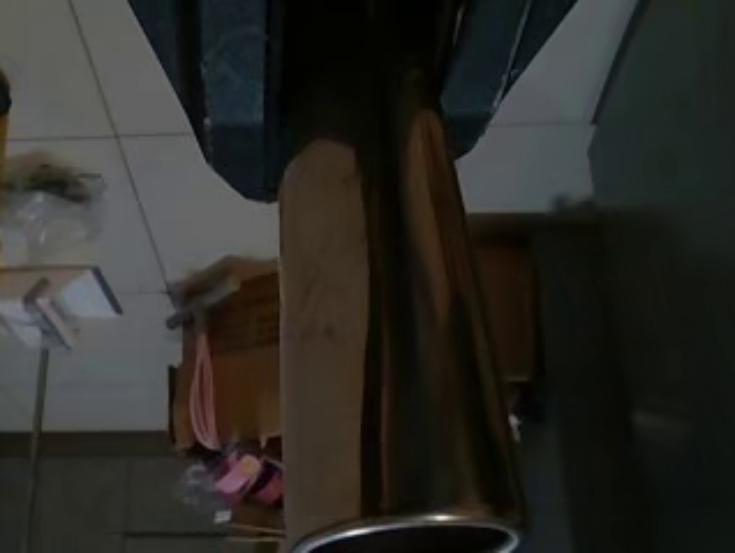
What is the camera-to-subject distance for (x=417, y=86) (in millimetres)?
79

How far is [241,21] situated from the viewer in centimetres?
6.8

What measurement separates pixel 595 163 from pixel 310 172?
3.902 ft

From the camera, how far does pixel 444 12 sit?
0.078 meters

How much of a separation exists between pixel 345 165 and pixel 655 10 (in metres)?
1.024

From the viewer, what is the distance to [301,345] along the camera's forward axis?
7.2 centimetres

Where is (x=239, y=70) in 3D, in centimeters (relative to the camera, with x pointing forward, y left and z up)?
(7.1, 1.0, 1.6)

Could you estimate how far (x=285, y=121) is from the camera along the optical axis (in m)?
0.076

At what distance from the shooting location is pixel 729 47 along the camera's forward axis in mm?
861

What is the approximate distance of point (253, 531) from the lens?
1.542 m

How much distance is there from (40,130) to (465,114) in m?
1.185

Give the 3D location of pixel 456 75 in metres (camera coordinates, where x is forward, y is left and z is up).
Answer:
(0.082, -0.007, 0.018)

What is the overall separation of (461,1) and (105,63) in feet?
3.520

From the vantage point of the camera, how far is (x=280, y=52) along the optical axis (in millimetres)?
71

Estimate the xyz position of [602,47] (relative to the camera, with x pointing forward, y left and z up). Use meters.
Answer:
(1.116, -0.269, 0.267)

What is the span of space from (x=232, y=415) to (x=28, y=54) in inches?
26.06

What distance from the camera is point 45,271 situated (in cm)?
146.7
